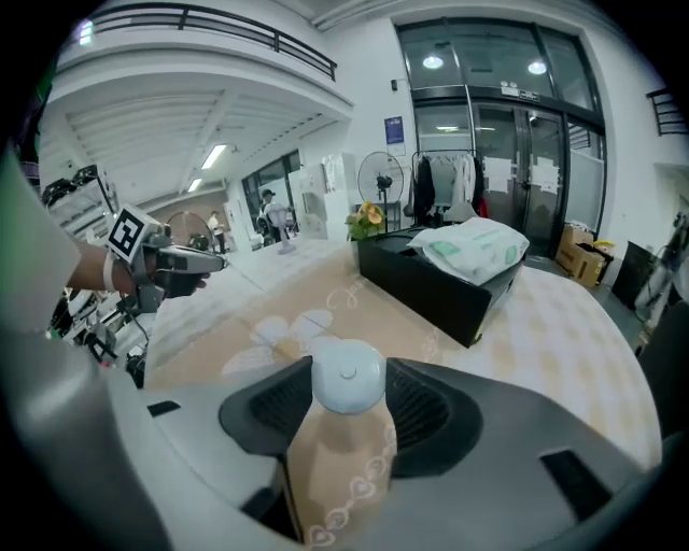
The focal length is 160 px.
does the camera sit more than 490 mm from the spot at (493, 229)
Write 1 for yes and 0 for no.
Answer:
0
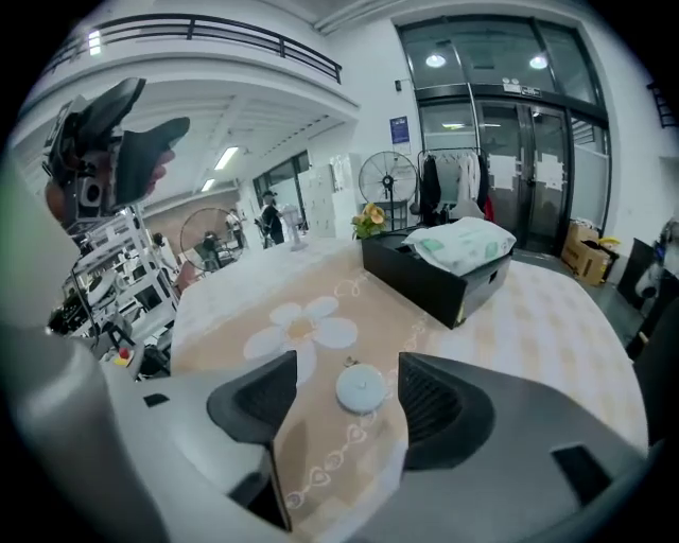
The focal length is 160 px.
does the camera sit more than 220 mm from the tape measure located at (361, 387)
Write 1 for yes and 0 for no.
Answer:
0
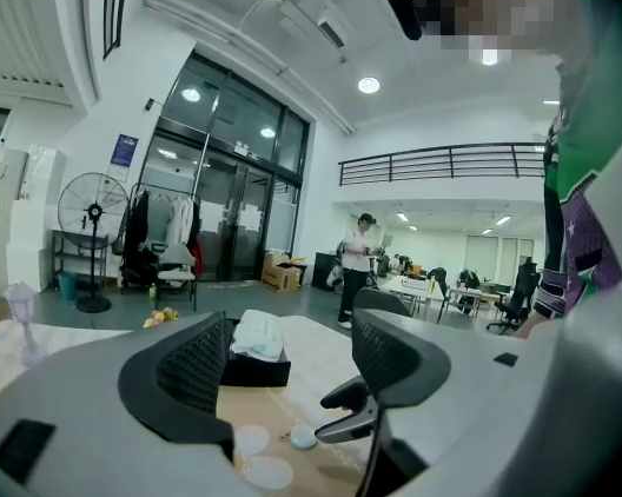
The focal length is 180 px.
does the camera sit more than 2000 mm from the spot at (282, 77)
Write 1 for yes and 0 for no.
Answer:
1
